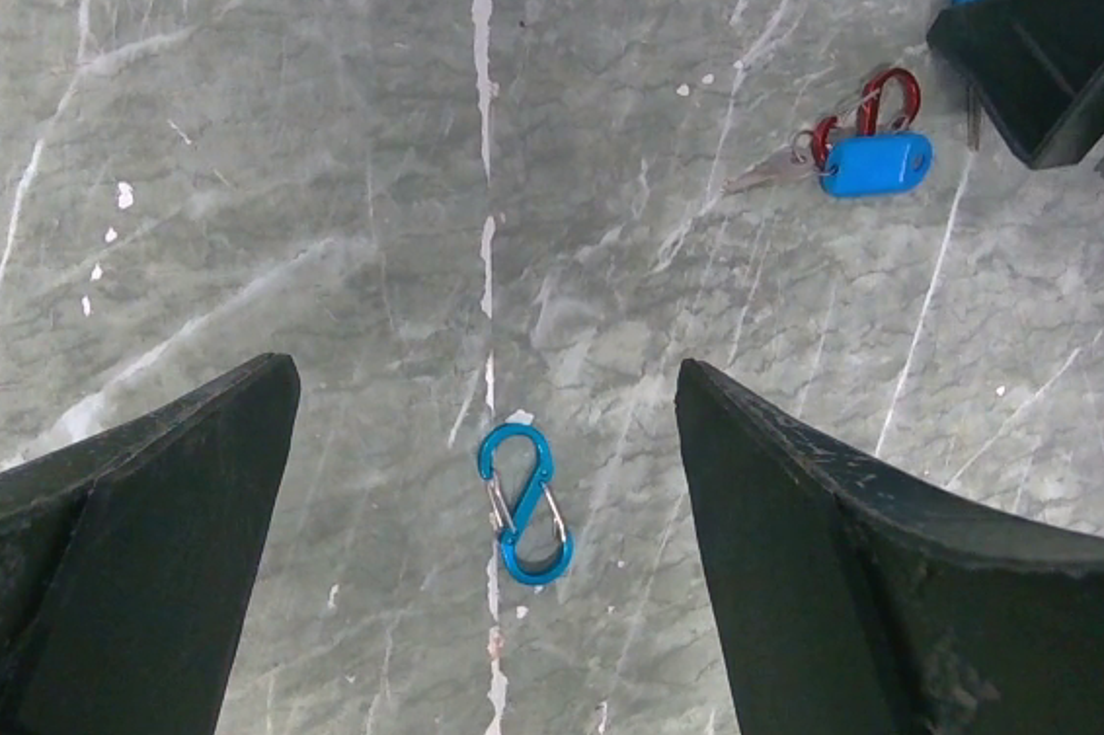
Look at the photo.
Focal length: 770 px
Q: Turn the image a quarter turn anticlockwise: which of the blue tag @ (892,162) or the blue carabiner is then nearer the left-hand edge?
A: the blue tag
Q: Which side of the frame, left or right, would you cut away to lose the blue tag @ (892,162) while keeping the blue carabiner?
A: right
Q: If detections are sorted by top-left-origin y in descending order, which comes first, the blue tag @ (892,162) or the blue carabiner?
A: the blue carabiner
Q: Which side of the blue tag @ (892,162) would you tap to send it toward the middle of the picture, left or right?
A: right
